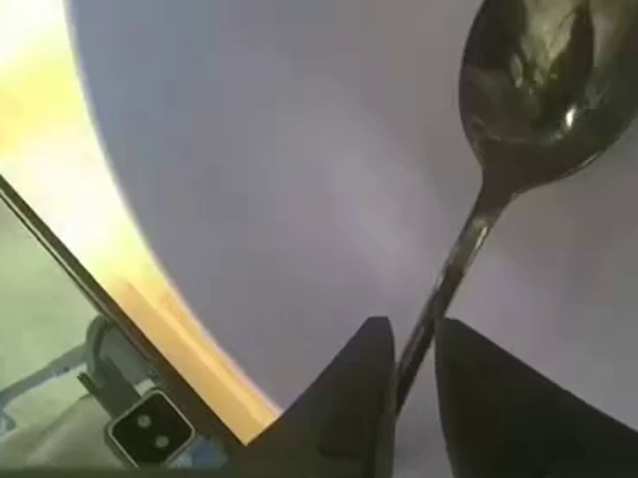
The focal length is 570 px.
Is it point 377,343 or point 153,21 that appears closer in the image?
point 377,343

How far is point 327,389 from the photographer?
0.074 meters

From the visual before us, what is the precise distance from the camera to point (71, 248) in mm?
408

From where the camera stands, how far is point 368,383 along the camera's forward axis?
0.075 m

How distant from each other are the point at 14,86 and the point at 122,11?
26.7 centimetres

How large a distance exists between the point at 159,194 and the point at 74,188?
24.9 centimetres

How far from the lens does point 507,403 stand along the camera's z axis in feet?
0.228

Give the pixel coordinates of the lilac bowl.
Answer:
[273, 150]

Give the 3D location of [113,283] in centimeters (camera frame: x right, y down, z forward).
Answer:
(-13.7, 3.0, 39.2)

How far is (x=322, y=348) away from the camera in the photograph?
0.147 metres

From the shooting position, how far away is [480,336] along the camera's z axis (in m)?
0.091

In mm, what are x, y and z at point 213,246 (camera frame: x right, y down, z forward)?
(-25, 2, 140)

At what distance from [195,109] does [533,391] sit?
0.096 m

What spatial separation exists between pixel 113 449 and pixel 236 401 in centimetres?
8.8

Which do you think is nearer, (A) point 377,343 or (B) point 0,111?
(A) point 377,343

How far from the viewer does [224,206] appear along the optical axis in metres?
0.142

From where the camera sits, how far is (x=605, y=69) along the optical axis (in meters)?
0.119

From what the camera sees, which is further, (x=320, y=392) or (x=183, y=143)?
(x=183, y=143)
